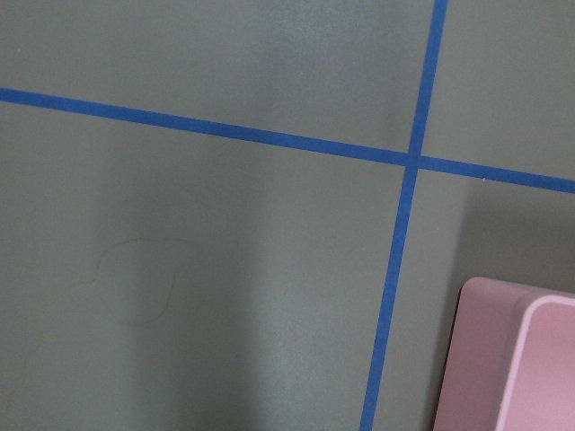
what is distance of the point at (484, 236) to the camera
12.6 in
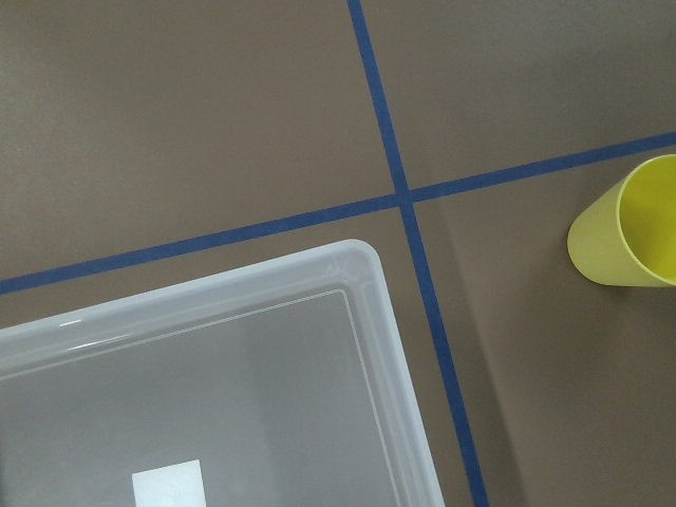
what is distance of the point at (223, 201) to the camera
14.0 in
